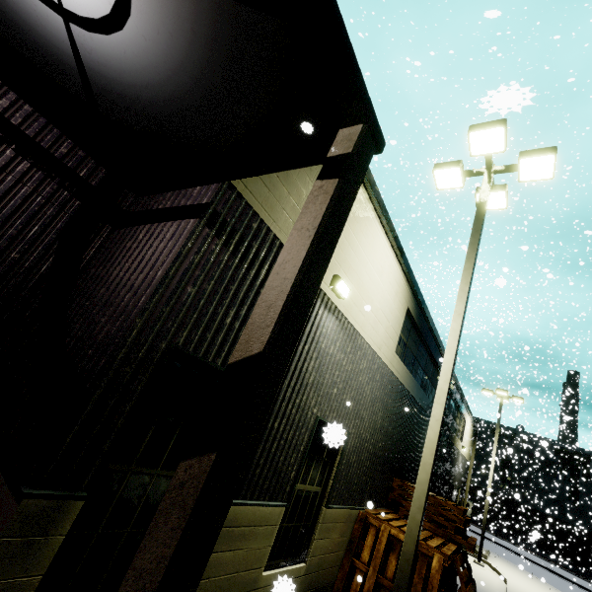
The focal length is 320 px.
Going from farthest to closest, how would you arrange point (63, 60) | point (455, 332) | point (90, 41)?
1. point (455, 332)
2. point (63, 60)
3. point (90, 41)

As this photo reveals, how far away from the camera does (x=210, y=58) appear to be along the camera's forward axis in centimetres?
234

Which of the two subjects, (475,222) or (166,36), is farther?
(475,222)

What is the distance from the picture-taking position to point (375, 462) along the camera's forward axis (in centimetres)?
853

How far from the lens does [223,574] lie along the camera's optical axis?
4411 millimetres

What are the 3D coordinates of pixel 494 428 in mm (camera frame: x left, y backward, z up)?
(-35045, -55265, -23319)

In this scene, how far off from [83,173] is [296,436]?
515 centimetres

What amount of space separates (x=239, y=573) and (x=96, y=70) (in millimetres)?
6429

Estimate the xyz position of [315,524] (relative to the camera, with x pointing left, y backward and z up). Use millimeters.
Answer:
(-393, -6393, -4570)

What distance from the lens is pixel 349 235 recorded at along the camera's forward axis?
625 centimetres

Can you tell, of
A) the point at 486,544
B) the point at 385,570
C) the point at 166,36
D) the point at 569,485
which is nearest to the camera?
the point at 166,36

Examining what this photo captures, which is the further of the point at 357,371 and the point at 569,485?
the point at 569,485

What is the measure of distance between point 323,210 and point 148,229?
2932 millimetres

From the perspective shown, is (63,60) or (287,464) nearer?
(63,60)

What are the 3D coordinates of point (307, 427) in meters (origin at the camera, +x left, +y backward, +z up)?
(-0.21, -5.71, -2.36)

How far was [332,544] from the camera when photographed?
6946 mm

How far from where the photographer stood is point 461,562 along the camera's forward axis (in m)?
7.87

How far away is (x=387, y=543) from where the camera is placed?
290 inches

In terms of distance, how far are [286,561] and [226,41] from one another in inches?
299

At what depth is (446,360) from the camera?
5.64 m

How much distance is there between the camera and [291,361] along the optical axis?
16.9 ft

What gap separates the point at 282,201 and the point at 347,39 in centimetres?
270

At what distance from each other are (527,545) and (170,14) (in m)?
62.5
